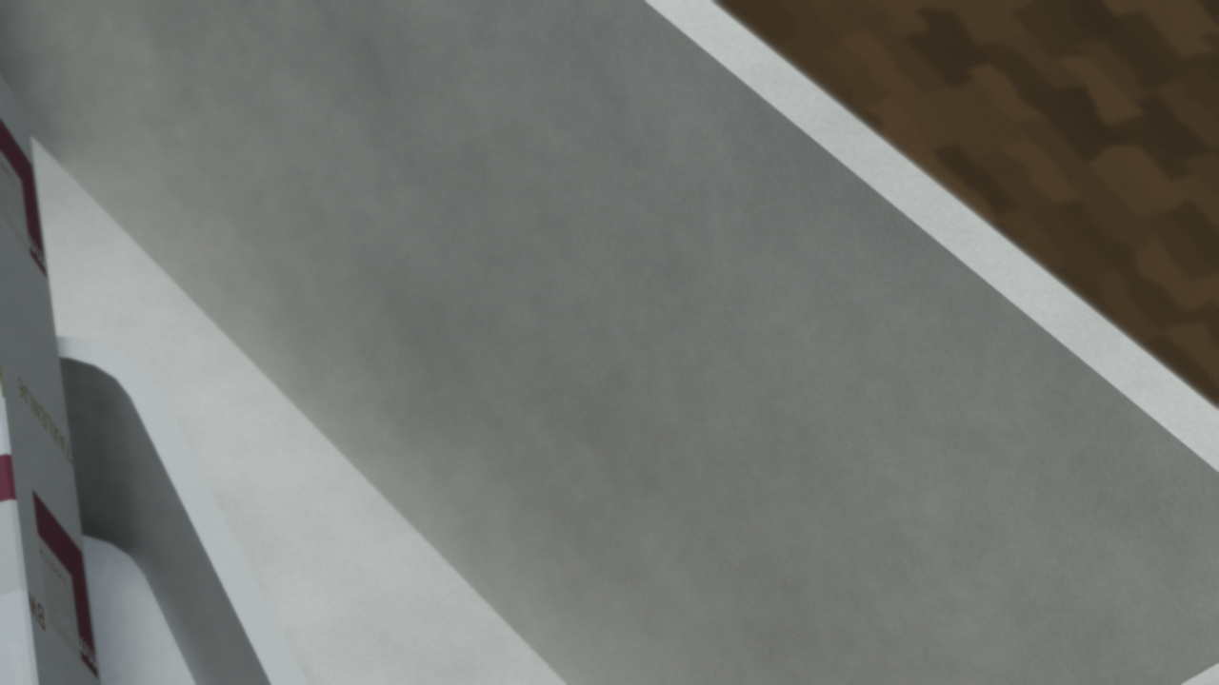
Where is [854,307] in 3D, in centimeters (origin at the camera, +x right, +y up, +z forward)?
(3.7, 0.5, 56.4)

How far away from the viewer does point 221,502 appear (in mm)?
734

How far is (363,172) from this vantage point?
2.254ft

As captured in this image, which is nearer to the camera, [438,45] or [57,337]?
[438,45]

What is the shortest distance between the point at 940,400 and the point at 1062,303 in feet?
0.107

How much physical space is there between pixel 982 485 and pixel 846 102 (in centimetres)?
132.9

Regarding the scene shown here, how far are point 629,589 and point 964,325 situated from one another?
0.138 m

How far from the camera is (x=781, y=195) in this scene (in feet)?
1.866

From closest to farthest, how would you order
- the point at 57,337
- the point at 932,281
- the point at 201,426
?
the point at 932,281, the point at 57,337, the point at 201,426

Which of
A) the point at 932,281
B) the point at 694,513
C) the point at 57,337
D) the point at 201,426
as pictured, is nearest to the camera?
the point at 932,281

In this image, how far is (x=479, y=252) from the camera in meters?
0.660

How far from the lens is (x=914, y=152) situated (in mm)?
1844

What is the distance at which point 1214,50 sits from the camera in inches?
75.34

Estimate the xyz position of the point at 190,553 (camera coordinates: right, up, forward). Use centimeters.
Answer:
(-7.5, -3.8, 66.7)

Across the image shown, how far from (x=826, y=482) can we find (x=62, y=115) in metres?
0.267

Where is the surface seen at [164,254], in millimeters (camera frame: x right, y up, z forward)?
(-93, 18, 782)

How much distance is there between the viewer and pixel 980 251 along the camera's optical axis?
0.537 metres

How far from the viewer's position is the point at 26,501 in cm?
63.2

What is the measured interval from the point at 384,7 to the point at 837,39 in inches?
50.04

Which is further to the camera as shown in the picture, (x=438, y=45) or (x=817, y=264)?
(x=438, y=45)

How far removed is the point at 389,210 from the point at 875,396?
0.474 feet

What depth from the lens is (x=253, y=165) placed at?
72.6cm

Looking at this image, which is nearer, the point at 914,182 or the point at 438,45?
the point at 914,182
